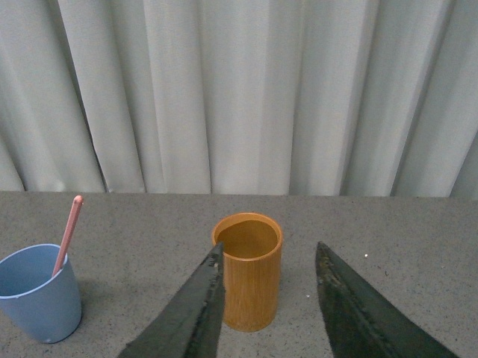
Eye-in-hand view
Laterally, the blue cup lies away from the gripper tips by 219 millimetres left.
